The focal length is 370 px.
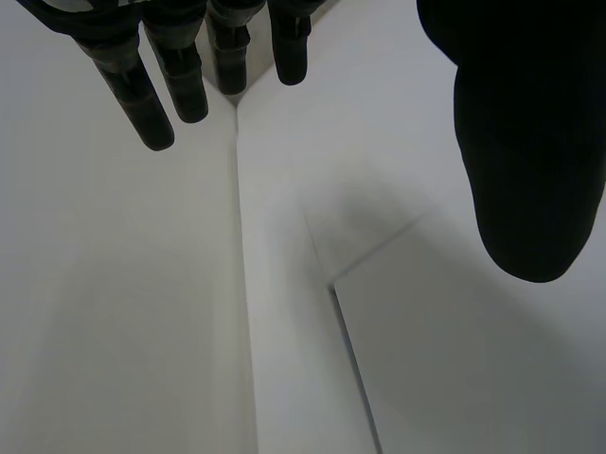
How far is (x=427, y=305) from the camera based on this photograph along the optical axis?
23.0 centimetres

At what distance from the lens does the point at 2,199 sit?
0.282 metres

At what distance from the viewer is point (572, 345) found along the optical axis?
17.3 cm

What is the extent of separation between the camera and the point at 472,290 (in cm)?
21.5

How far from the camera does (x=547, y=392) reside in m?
0.170

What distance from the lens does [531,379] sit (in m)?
0.177

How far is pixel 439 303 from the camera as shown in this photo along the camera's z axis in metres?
0.225
